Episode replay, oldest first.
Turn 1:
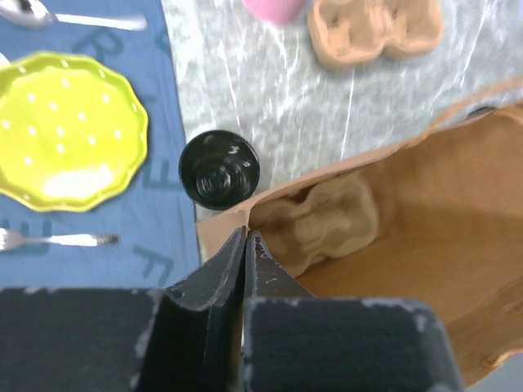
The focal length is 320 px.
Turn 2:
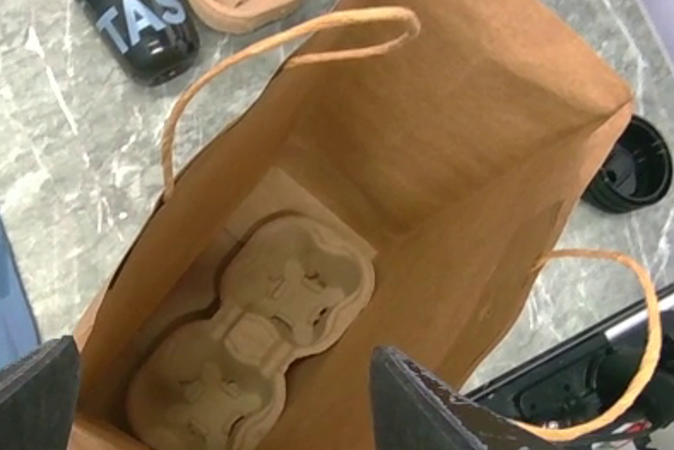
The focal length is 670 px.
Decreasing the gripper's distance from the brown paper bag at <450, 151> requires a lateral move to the right.
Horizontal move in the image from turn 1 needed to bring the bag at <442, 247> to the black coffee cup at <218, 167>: left.
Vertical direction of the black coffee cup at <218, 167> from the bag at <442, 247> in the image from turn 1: up
